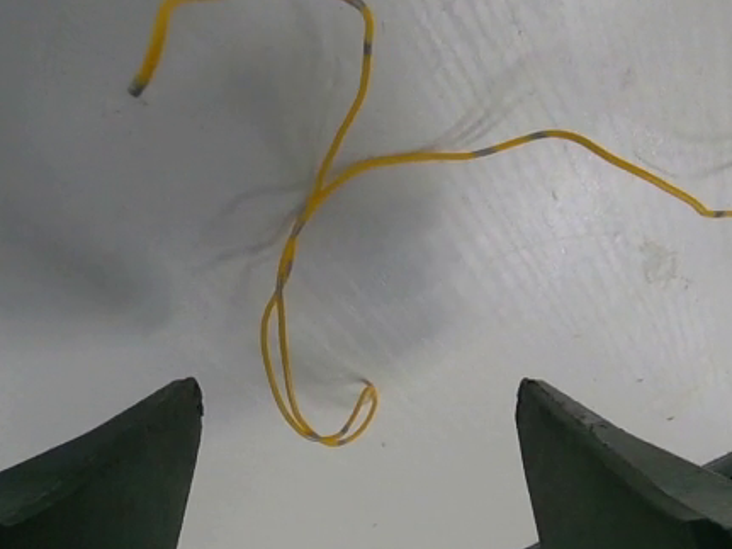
Prompt: How far does point column 252, row 373 sit from point column 554, row 539?
a) 0.264 m
b) 0.183 m
c) 0.088 m
d) 0.127 m
Response: c)

Prompt: How far does point column 236, row 107 sit from point column 19, row 318?
a) 0.071 m
b) 0.043 m
Response: a)

Prompt: How far does point column 60, row 400 sit from point column 498, row 398?
a) 0.248 m
b) 0.123 m
Response: b)

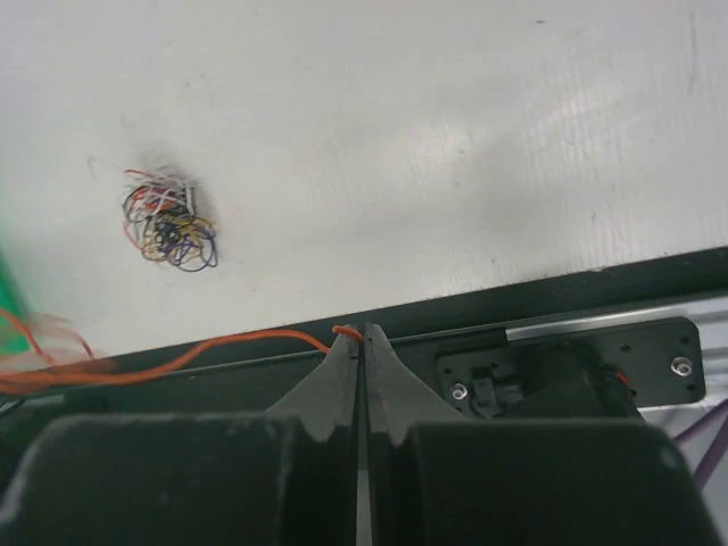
Prompt: How far does point column 348, row 506 sit from point column 349, row 286?
a) 0.061 m
b) 0.190 m
c) 0.107 m
d) 0.337 m
Response: d)

Prompt: How far does point column 507, row 138 sit from point column 191, row 386?
a) 1.198 m
b) 0.232 m
c) 0.401 m
d) 0.693 m
Response: c)

Prompt: How far does point column 416, row 231 sit from point column 126, row 329?
a) 0.753 m
b) 0.344 m
c) 0.072 m
d) 0.157 m
Response: b)

